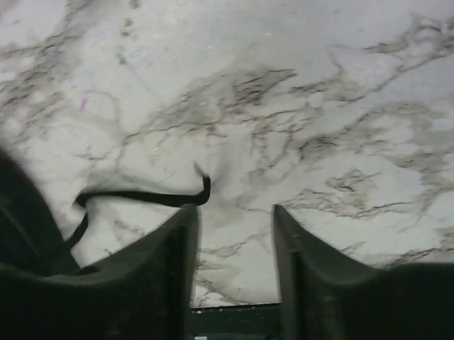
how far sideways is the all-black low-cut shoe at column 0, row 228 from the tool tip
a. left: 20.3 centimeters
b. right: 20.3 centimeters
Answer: a
